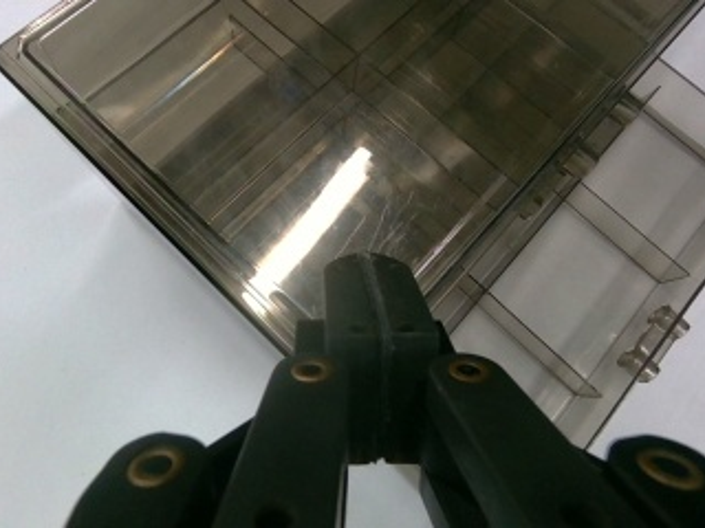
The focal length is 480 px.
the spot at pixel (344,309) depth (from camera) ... 0.087 m
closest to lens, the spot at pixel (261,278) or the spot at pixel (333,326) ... The spot at pixel (333,326)
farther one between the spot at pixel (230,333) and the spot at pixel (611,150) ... The spot at pixel (611,150)
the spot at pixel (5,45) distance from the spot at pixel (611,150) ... 0.264 m
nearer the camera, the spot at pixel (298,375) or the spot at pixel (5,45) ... The spot at pixel (298,375)
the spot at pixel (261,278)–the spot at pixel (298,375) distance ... 0.047 m
